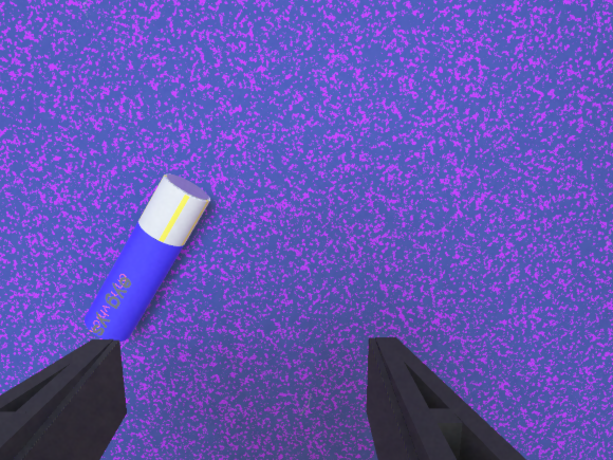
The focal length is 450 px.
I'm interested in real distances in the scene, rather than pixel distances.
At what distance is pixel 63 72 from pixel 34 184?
34 mm

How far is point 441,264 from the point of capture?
140 millimetres

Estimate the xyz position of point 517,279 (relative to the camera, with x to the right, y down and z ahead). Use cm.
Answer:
(6.6, 1.6, 14.2)

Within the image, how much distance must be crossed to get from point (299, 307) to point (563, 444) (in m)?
0.104

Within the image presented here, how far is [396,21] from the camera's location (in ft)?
0.402

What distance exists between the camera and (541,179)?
0.134 meters

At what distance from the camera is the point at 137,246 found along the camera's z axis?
122 mm

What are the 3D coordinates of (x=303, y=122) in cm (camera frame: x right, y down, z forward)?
(-0.1, -3.1, 12.9)

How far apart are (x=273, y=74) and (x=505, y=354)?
11.5cm

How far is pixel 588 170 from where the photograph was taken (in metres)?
0.134

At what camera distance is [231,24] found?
0.400 feet

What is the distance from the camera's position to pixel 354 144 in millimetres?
130

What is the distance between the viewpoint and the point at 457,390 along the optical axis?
0.151 meters

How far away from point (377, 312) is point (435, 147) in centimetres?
5.4
